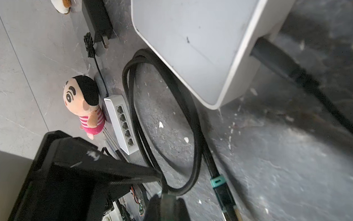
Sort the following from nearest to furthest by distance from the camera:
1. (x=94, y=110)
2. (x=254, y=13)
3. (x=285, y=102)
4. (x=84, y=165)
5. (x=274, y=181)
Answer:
1. (x=254, y=13)
2. (x=285, y=102)
3. (x=274, y=181)
4. (x=84, y=165)
5. (x=94, y=110)

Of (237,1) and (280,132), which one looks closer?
(237,1)

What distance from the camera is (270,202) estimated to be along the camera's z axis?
0.12m

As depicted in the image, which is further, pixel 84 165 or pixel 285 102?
pixel 84 165

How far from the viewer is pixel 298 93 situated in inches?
3.37

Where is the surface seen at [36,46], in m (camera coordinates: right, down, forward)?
(-0.453, -0.195, 0.580)

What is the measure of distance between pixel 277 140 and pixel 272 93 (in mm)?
25

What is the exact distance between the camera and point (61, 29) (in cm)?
60.2

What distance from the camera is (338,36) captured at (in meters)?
0.07

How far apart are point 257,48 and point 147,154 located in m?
0.23

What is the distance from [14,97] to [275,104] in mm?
751

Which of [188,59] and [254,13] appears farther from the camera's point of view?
[188,59]

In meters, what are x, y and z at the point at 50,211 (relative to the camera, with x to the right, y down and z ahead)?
(-0.091, 0.068, 0.135)

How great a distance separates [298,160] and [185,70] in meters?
0.07

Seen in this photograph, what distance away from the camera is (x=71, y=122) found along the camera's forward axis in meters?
0.70

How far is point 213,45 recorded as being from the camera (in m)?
0.09

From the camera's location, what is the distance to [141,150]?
271 mm

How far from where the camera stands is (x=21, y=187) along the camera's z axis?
0.14 meters

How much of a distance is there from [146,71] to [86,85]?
1.200ft

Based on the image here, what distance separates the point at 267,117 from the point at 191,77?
4.6cm

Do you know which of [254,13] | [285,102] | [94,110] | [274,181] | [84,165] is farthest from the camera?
[94,110]

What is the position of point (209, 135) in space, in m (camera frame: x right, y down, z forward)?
(0.026, 0.018, 0.153)

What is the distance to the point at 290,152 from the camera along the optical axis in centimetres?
10.0
